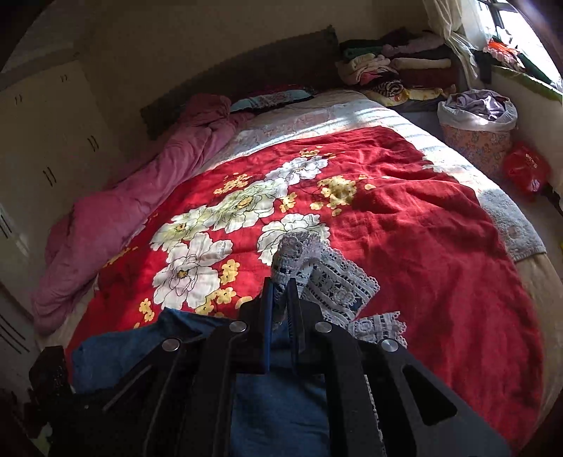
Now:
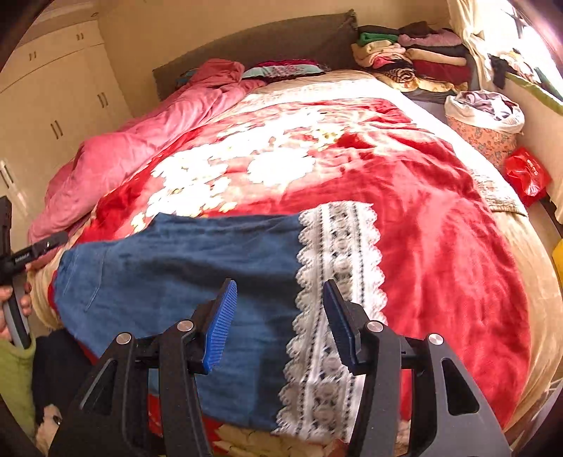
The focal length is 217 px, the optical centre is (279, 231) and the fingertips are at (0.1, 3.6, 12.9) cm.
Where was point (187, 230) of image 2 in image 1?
[204, 332]
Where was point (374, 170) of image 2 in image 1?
[401, 250]
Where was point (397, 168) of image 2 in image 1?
[425, 242]
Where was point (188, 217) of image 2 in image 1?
[202, 315]
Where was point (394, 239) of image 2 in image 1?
[426, 337]
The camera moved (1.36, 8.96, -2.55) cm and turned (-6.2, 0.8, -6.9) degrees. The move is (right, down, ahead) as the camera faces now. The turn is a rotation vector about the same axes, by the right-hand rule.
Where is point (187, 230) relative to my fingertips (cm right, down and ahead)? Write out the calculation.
Match in image 1: (204, 332)
Lens distortion: too large to triangulate
Depth by eye: about 25.8 cm
Right of the camera: about -11.7 cm
Down from the camera: about -0.2 cm
Offset = (right, down, depth) - fingertips = (-11.7, -0.2, 25.8) - (0.1, 3.6, 12.9) = (-11.8, -3.8, 12.9) cm
Between the fingers? no
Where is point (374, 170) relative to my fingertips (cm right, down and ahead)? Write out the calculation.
Match in image 1: (401, 250)
Lens distortion: too large to triangulate
Depth by eye: about 24.8 cm
Right of the camera: about 12.0 cm
Down from the camera: about -7.7 cm
Offset = (right, down, depth) - fingertips = (12.0, -7.7, 24.8) - (0.1, 3.6, 12.9) = (11.9, -11.3, 11.9) cm
Between the fingers? no
